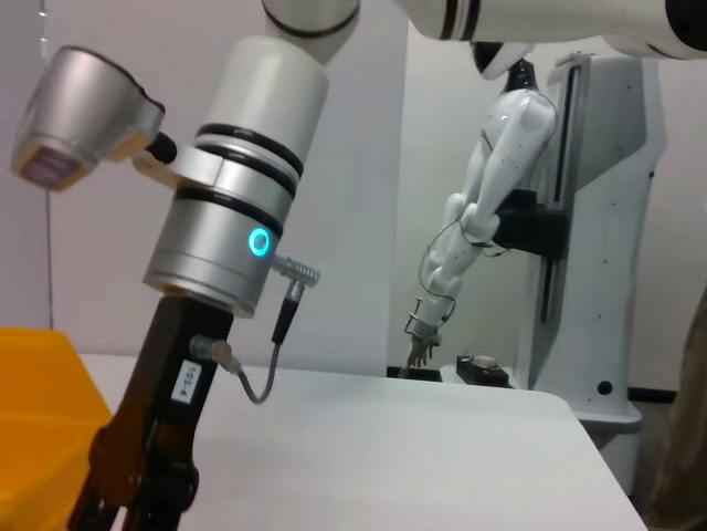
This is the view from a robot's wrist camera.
nearest to cam (the spot at pixel [495, 236]|the spot at pixel [704, 466]): The spot at pixel [704, 466]
camera-to-spot at pixel [665, 229] distance: 266 cm
camera depth of the spot at pixel [151, 43]: 74 cm
line length the spot at pixel [704, 466] to the spot at pixel [639, 430]: 71 cm
farther from camera (the spot at pixel [639, 430] vs the spot at pixel [141, 261]): The spot at pixel [639, 430]
distance from camera to the spot at pixel [45, 395]: 48 cm
Euclidean the spot at pixel [495, 236]–the spot at pixel [665, 229]: 112 cm
